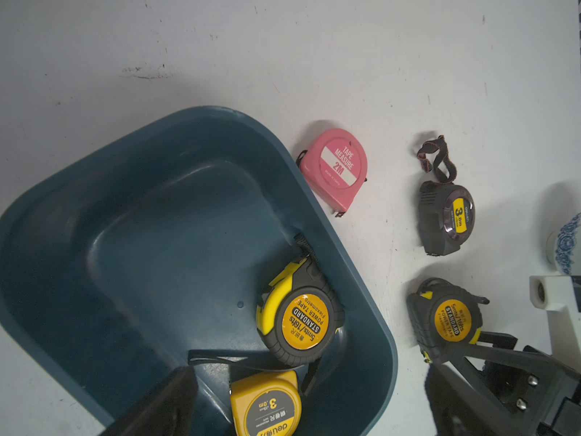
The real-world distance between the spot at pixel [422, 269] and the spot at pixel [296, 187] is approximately 21 cm.
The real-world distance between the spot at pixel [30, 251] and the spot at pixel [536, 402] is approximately 35 cm.
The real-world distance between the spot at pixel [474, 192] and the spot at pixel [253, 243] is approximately 30 cm.
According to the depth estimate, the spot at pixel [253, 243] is 22 cm from the camera.
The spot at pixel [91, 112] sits 19 cm from the camera.
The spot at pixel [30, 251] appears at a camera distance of 13 cm.
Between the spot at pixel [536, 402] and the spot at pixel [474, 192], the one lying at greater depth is the spot at pixel [474, 192].
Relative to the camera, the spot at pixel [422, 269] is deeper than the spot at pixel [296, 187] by 12 cm.
